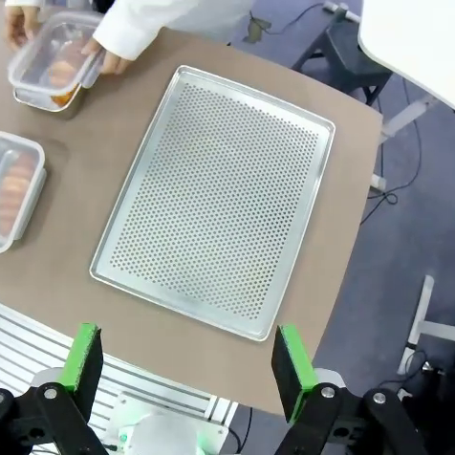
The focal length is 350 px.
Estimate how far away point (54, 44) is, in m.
0.552
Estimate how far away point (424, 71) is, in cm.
60.6
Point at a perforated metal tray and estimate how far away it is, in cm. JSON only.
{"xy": [204, 233], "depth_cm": 55.9}
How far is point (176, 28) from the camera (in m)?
0.636
